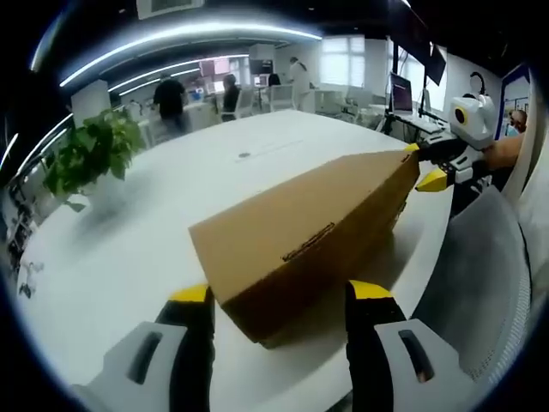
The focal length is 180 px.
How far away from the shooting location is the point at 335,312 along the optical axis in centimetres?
19.8

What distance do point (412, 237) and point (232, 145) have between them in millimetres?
660

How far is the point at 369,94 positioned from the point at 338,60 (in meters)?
1.46

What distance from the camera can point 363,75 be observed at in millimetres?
3566

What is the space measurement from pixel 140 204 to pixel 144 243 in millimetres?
171

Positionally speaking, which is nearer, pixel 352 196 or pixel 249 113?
pixel 352 196

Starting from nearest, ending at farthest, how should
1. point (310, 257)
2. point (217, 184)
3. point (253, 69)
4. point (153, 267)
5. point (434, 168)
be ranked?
point (310, 257) < point (153, 267) < point (217, 184) < point (434, 168) < point (253, 69)

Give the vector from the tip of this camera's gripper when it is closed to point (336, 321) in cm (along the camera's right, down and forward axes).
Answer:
(7.3, 9.8, 6.3)

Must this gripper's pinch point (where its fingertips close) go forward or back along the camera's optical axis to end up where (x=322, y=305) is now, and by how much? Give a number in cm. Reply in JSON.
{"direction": "forward", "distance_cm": 8.4}

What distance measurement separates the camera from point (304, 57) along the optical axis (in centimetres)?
429.8

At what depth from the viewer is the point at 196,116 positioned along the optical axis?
2528mm

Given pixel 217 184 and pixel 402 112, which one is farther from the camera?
pixel 402 112

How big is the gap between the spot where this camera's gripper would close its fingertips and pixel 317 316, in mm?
127

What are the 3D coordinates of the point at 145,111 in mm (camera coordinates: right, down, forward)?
(-3762, -2589, 3471)

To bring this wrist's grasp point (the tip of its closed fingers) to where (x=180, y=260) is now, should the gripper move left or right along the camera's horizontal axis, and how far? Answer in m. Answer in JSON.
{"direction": "left", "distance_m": 0.169}

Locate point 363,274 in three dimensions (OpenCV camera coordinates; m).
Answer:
(0.123, 0.104, 0.237)

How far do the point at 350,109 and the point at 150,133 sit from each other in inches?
182.09

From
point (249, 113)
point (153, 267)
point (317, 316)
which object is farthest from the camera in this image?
point (249, 113)

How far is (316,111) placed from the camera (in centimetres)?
455.1

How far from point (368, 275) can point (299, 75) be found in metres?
3.77

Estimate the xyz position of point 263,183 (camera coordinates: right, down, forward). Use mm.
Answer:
(-42, -52, 438)

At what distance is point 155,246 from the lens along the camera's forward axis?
28.6 centimetres

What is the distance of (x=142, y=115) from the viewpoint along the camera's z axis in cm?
347.2

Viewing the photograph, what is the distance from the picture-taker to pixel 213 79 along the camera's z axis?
259.6 cm

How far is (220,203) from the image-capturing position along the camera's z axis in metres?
0.38

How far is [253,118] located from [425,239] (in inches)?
43.52
